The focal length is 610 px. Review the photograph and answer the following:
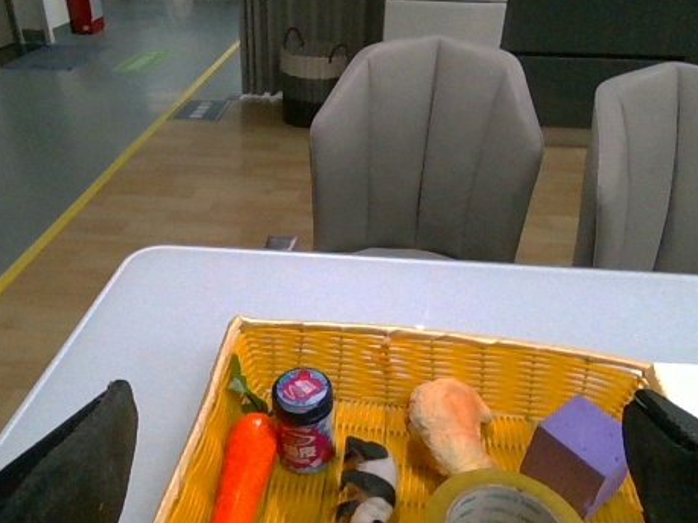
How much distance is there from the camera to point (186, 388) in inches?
23.09

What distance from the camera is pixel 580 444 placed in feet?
1.450

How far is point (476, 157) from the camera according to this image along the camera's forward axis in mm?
1041

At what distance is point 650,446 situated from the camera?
93 millimetres

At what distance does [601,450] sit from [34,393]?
0.508m

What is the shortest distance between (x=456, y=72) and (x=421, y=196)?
0.705 feet

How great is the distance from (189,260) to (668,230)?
2.570ft

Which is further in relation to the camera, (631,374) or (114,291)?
(114,291)

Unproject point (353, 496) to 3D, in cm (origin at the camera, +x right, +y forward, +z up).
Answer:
(0.3, 43.9, -17.2)

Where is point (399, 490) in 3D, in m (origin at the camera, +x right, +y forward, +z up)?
(0.039, 0.475, -0.180)

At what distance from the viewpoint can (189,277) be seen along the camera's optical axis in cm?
76.5

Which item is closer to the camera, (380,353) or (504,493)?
(504,493)

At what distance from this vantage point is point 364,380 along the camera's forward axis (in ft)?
1.805

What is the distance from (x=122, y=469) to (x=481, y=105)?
3.311ft

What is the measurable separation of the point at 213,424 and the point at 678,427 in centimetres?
41.2

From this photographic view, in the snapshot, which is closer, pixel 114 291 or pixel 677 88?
pixel 114 291

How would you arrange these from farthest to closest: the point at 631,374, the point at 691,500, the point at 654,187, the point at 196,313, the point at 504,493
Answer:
the point at 654,187, the point at 196,313, the point at 631,374, the point at 504,493, the point at 691,500

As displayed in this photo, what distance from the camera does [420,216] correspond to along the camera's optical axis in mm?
1097

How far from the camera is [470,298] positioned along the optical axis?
2.459 feet

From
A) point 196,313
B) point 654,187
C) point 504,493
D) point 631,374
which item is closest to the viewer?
point 504,493

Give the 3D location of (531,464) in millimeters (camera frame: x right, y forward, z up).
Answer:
(141, 473, -158)

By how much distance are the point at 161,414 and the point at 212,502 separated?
14.4 cm

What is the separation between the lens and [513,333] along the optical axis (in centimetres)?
68.0
